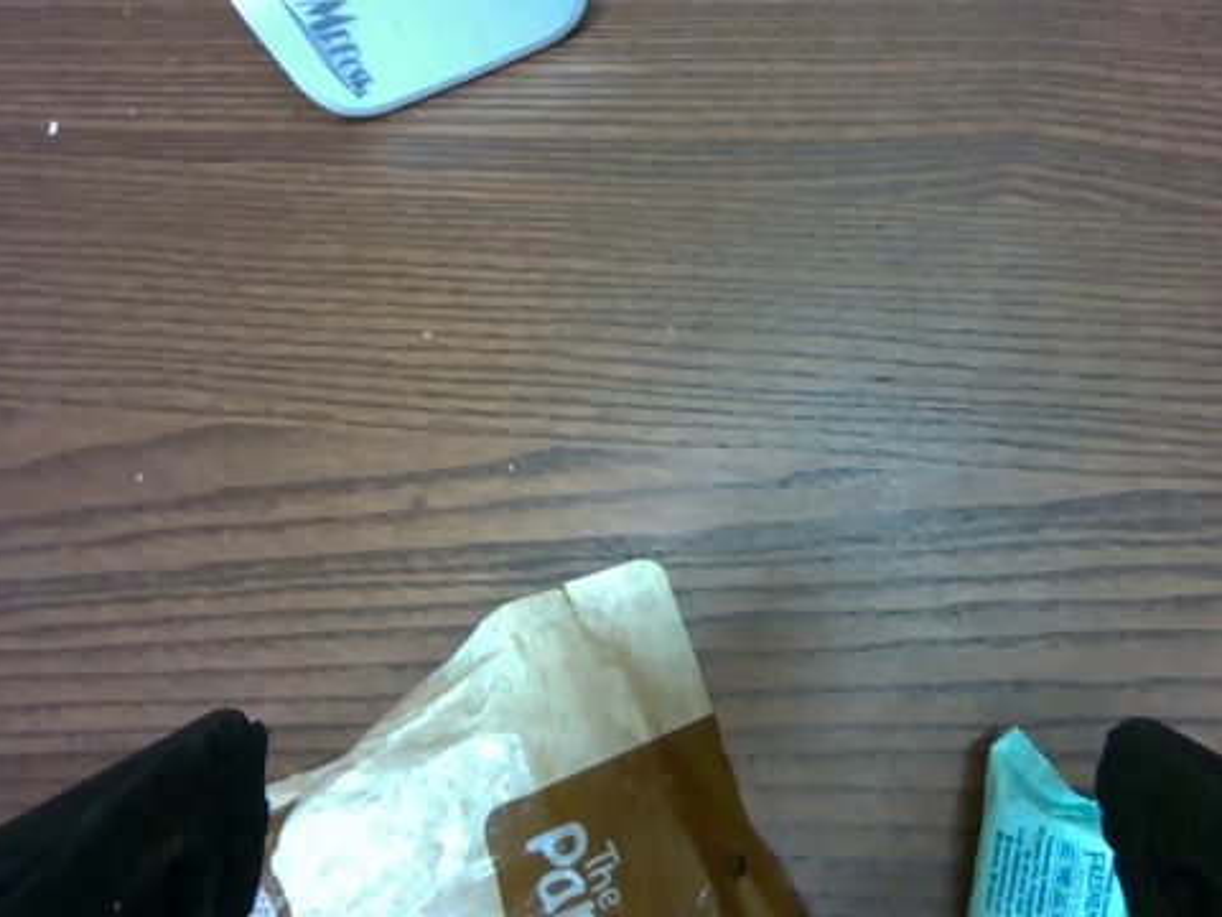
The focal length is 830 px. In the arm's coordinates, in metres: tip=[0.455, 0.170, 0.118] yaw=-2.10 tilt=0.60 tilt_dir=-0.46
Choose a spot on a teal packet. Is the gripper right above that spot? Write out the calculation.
Teal packet: at (1045, 869)
Where the gripper would land: (730, 669)
Error right in the image ≈ 0.069 m
Error up in the image ≈ -0.039 m
Image right, in the arm's axes = (cos(yaw), sin(yaw)) = (cos(-2.10), sin(-2.10)) = (-0.505, -0.863)
Image up, in the arm's axes = (-sin(yaw), cos(yaw)) = (0.863, -0.505)
Move = error right × image right + error up × image up = 0.069 × (-0.505, -0.863) + (-0.039) × (0.863, -0.505) = (-0.069, -0.040) m
Goal = tip + move = (0.455, 0.170) + (-0.069, -0.040) = (0.386, 0.130) m
Distance to move = √((-0.069)² + (-0.040)²) = 0.080 m
Lined up (within 0.02 m)? 0.080 ≥ 0.02, so no
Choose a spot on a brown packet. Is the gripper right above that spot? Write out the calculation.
Brown packet: at (528, 798)
Where the gripper would land: (730, 669)
Error right in the image ≈ -0.047 m
Error up in the image ≈ -0.027 m
Image right, in the arm's axes = (cos(yaw), sin(yaw)) = (cos(-2.10), sin(-2.10)) = (-0.505, -0.863)
Image up, in the arm's axes = (-sin(yaw), cos(yaw)) = (0.863, -0.505)
Move = error right × image right + error up × image up = -0.047 × (-0.505, -0.863) + (-0.027) × (0.863, -0.505) = (0.000, 0.054) m
Goal = tip + move = (0.455, 0.170) + (0.000, 0.054) = (0.455, 0.224) m
Distance to move = √(0.000² + 0.054²) = 0.054 m
Lined up (within 0.02 m)? 0.054 ≥ 0.02, so no
